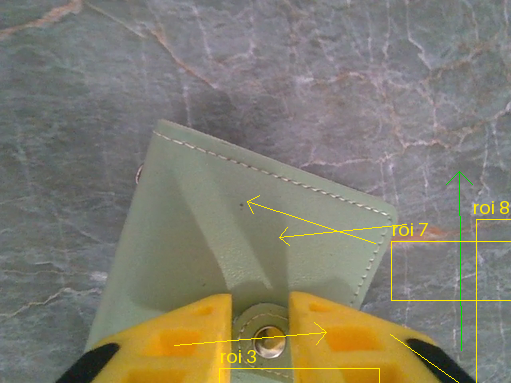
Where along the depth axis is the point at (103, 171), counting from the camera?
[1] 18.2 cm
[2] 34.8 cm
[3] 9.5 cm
3
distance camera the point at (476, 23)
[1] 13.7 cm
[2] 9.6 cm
2
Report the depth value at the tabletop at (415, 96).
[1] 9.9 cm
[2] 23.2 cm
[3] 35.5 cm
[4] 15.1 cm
1
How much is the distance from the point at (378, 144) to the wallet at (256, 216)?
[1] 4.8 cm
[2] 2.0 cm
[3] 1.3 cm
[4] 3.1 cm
1
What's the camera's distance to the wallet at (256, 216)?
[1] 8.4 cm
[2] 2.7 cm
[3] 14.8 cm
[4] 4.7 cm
1
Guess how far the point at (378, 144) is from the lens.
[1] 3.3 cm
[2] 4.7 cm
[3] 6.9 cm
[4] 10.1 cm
4
